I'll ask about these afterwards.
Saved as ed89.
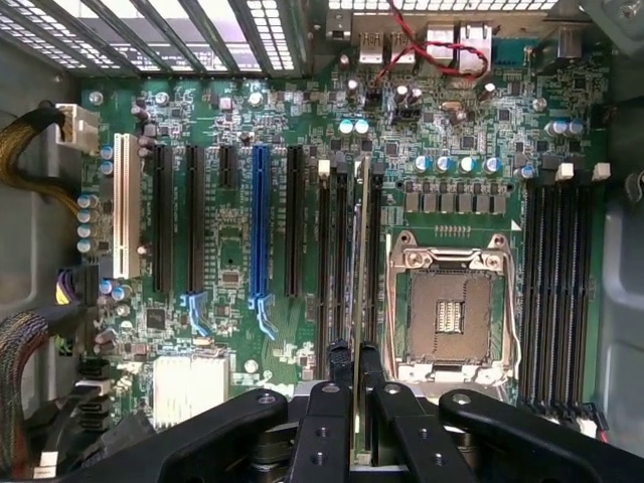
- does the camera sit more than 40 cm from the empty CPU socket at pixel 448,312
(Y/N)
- N
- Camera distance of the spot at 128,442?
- 20.1 cm
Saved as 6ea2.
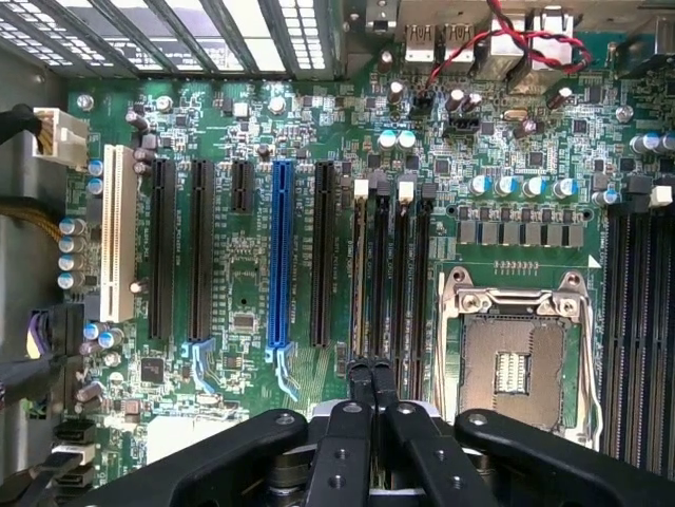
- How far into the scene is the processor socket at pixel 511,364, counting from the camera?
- 20.5 cm
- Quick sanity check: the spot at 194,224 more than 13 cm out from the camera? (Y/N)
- Y
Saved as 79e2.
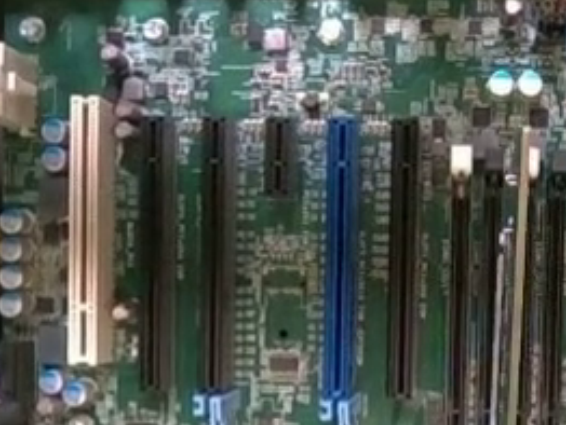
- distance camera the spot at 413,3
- 28.7 cm
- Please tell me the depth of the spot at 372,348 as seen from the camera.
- 27.9 cm
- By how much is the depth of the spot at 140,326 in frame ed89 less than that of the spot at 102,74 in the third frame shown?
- 5.3 cm
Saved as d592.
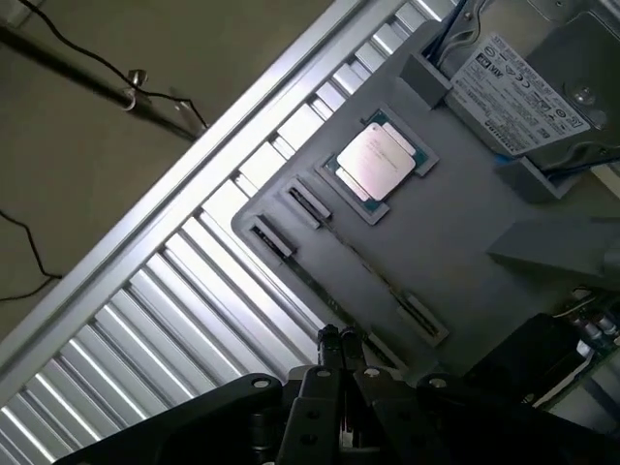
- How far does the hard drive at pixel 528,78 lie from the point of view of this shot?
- 17.3 cm
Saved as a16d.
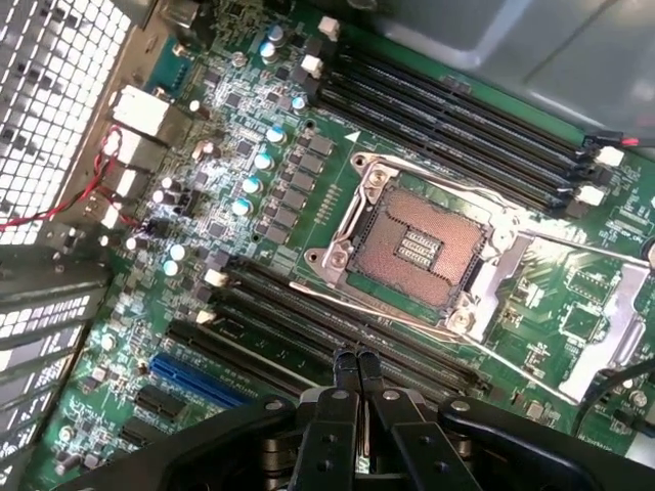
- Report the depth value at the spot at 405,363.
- 20.9 cm
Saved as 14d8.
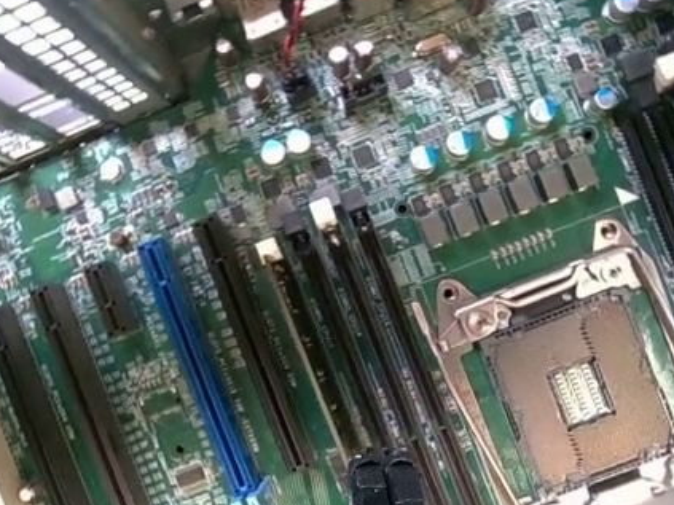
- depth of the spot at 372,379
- 20.9 cm
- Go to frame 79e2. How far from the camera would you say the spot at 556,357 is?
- 26.1 cm
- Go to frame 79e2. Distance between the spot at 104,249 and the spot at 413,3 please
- 12.9 cm
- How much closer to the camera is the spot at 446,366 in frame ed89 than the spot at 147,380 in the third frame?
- 4.2 cm
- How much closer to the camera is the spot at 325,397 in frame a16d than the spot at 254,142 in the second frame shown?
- 10.0 cm
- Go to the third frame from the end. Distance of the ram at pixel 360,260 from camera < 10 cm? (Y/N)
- N
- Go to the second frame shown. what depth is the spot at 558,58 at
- 17.4 cm
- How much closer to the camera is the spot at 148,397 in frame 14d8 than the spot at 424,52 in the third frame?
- 6.7 cm
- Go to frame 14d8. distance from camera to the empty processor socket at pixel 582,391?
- 20.8 cm
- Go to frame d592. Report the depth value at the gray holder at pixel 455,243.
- 26.5 cm
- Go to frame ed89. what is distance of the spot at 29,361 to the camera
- 22.4 cm
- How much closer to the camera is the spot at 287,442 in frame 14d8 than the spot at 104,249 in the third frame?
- 8.8 cm
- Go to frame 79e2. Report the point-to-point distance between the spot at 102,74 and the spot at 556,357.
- 17.7 cm
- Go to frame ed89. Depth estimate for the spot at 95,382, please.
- 24.8 cm
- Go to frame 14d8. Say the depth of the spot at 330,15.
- 21.2 cm
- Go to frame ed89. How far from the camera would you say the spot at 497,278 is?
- 24.0 cm
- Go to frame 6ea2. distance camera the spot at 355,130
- 20.9 cm
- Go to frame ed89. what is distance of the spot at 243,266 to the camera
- 24.8 cm
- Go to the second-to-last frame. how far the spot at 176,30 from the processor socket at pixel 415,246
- 16.4 cm
